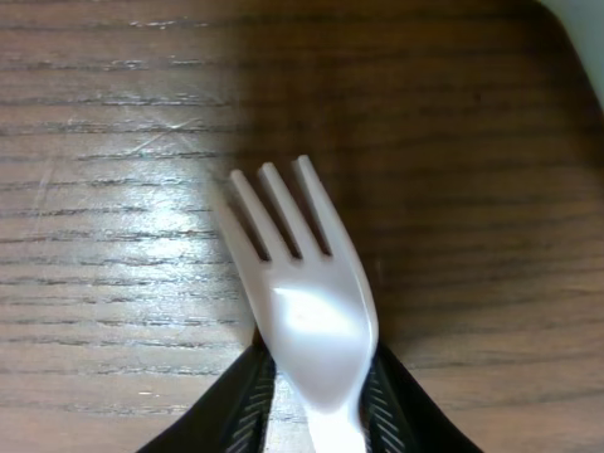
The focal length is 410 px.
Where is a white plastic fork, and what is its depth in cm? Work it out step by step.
Location: (310, 296)
Opposite edges: (259, 326), (368, 283)
Size in pixels = √((368 - 259)² + (326 - 283)²) = 117 px
True size ≈ 2.5 cm
Depth = focal length · true size / size in pixels = 410 · 2.5 / 117 = 8.8 cm
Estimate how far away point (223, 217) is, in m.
0.079
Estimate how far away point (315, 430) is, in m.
0.099
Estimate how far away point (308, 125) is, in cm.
7.1
